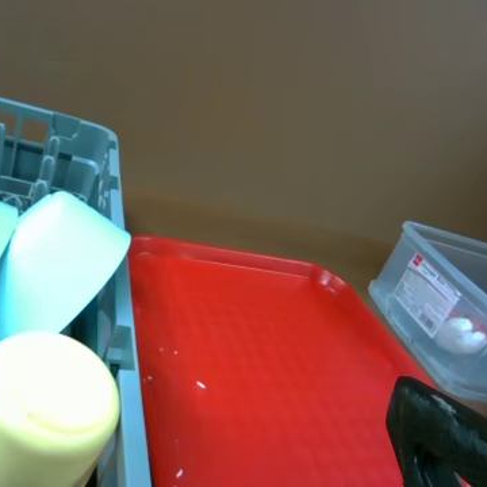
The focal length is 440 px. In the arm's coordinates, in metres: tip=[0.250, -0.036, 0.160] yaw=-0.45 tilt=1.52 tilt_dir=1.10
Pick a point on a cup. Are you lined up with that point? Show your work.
Cup: at (45, 405)
Going straight down, the gripper lands: below the image
Error right in the image ≈ -0.028 m
Error up in the image ≈ 0.042 m
Image right, in the arm's axes = (cos(yaw), sin(yaw)) = (cos(-0.45), sin(-0.45)) = (0.900, -0.435)
Image up, in the arm's axes = (-sin(yaw), cos(yaw)) = (0.435, 0.900)
Move = error right × image right + error up × image up = -0.028 × (0.900, -0.435) + 0.042 × (0.435, 0.900) = (-0.007, 0.050) m
Goal = tip + move = (0.250, -0.036) + (-0.007, 0.050) = (0.243, 0.014) m
Length of the move = √((-0.007)² + 0.050²) = 0.050 m
Lined up (within 0.02 m)? 0.050 ≥ 0.02, so no
